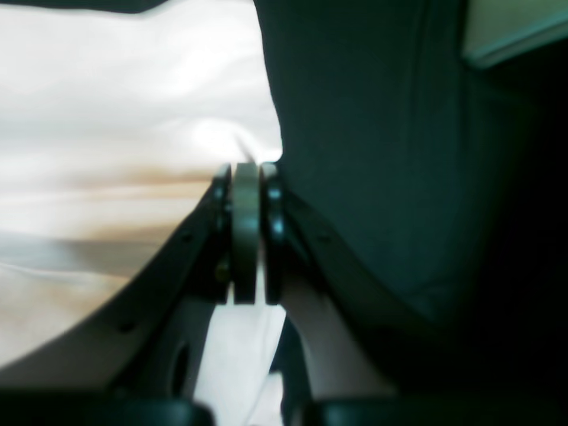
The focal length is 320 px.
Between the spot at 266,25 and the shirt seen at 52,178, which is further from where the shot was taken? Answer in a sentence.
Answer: Between the shirt seen at 52,178 and the spot at 266,25, the greater distance from the camera belongs to the spot at 266,25.
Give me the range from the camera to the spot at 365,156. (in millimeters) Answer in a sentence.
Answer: Relative to the camera, the spot at 365,156 sits at a depth of 237 mm.
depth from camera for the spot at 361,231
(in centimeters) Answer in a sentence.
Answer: The distance from the camera to the spot at 361,231 is 24.2 cm.
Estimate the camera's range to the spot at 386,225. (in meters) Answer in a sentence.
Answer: The depth of the spot at 386,225 is 0.247 m.
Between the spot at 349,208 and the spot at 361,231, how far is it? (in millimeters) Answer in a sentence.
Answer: The 3D distance between the spot at 361,231 and the spot at 349,208 comes to 19 mm.
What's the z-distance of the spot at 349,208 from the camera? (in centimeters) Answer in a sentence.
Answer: The estimated depth of the spot at 349,208 from the camera is 23.7 cm.
